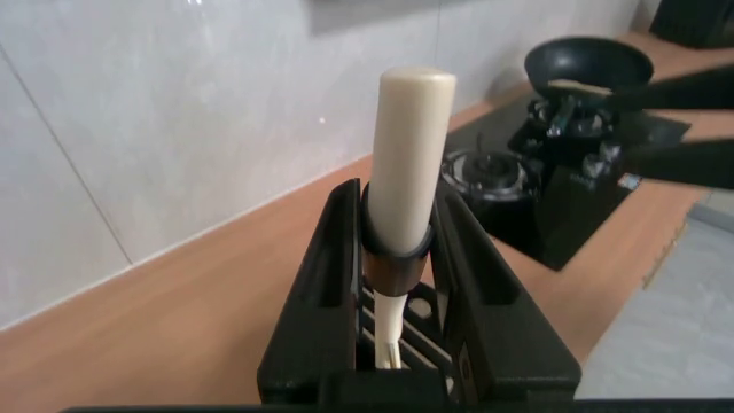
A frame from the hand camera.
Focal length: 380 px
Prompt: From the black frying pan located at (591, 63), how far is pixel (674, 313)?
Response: Approx. 1109 millimeters

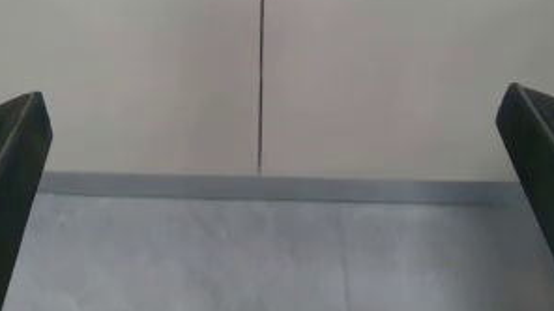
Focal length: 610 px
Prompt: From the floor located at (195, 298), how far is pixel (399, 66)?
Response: Approx. 435 millimeters

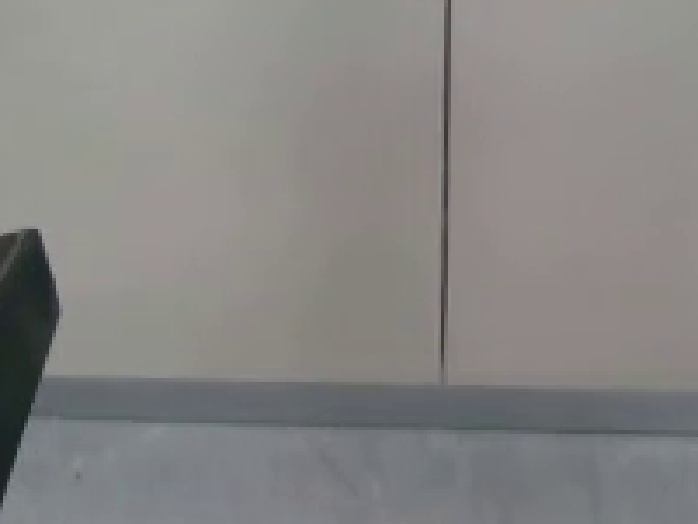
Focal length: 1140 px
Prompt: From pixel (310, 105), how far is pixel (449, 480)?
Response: Approx. 400 millimeters

